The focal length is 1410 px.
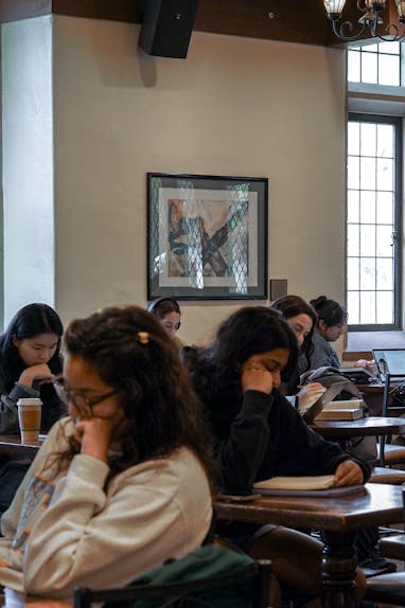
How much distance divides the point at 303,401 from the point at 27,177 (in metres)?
4.24

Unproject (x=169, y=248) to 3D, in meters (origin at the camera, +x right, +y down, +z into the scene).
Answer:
(-0.23, -0.38, 9.75)

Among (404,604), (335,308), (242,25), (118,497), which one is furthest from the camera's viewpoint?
(242,25)

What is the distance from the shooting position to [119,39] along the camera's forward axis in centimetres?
946

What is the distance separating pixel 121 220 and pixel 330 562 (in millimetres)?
5924

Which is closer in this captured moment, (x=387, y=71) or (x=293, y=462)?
(x=293, y=462)

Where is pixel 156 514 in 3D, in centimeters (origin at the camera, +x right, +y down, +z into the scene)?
(-8, 38, 252)

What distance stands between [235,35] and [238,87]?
36 centimetres

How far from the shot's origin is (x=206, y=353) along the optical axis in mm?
4201

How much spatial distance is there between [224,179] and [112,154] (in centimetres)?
94

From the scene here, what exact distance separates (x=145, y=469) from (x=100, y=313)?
35 centimetres

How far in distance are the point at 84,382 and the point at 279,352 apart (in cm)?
145

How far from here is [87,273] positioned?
9324 mm

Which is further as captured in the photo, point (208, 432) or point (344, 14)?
point (344, 14)

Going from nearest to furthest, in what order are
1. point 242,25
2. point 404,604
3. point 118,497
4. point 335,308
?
point 118,497 → point 404,604 → point 335,308 → point 242,25

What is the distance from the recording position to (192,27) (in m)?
9.63

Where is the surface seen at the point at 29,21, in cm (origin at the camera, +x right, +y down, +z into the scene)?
(-113, -183, 934)

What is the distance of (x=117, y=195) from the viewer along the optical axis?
9.48m

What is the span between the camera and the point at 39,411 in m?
5.41

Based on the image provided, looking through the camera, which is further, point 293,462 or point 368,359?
point 368,359

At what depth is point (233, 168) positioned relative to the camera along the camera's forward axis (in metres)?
10.1

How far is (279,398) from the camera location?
419 cm

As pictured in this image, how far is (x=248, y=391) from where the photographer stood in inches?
159
